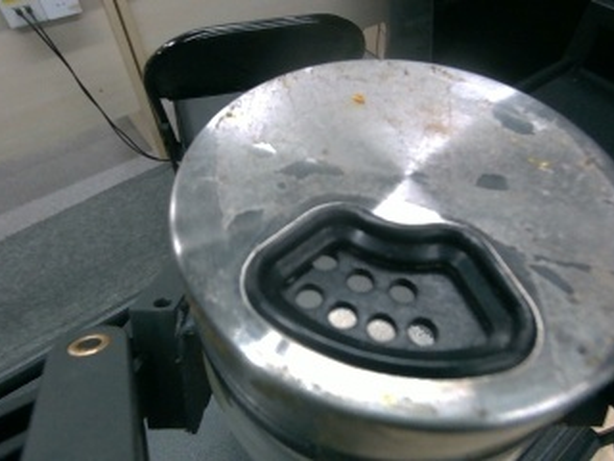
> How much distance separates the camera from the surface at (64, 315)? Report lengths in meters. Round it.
1.3
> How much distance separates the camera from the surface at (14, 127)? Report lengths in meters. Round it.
1.6
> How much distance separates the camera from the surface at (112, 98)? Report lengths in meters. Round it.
1.8
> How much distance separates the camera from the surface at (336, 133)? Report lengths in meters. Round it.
0.1
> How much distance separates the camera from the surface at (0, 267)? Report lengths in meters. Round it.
1.5
